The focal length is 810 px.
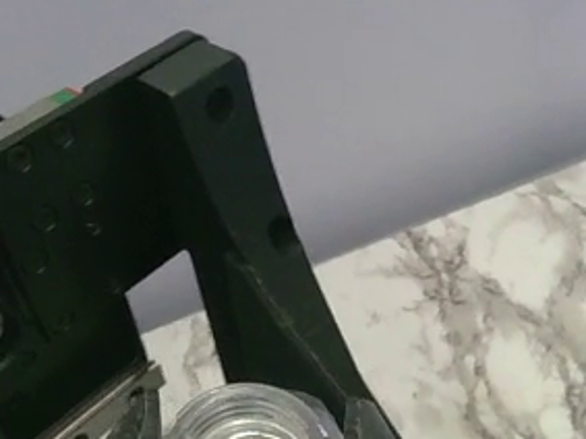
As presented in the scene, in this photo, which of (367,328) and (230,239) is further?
(367,328)

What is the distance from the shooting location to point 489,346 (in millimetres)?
635

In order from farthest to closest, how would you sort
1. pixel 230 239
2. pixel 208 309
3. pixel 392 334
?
pixel 392 334, pixel 208 309, pixel 230 239

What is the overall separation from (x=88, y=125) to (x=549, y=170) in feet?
2.387

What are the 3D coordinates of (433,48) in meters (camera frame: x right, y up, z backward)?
(0.120, 0.143, -0.707)

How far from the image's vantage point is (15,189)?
160mm

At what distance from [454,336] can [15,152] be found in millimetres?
539

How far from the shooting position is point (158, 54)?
6.82 inches

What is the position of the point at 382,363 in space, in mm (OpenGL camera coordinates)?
(72, -116, -645)

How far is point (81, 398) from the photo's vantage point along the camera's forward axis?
20.2cm

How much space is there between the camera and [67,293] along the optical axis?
176 millimetres

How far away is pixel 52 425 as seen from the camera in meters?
0.197

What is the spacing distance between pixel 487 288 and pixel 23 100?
0.397m

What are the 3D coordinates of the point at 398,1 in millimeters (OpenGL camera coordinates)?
(85, 173, -671)

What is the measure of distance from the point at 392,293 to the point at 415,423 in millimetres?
138

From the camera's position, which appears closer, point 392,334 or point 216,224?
point 216,224

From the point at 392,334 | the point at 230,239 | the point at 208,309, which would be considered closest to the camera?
the point at 230,239

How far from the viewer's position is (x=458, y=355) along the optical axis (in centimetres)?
63.6

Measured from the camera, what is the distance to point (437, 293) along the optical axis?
69.3 centimetres

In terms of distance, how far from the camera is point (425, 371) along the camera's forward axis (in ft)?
2.069

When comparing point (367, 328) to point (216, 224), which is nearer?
point (216, 224)

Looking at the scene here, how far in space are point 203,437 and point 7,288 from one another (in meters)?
0.069
